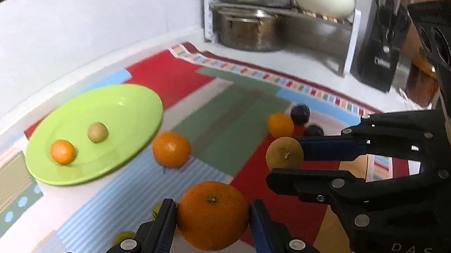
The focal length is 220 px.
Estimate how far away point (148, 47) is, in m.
0.43
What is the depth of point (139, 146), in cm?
22.7
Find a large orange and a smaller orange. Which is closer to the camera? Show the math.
Large orange: pixel (211, 214), depth ≈ 10.2 cm
Smaller orange: pixel (171, 148), depth ≈ 20.8 cm
Depths: 10.2 < 20.8
Closer: large orange
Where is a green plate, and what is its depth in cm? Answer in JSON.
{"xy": [130, 110], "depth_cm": 29.9}
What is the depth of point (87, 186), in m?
0.21
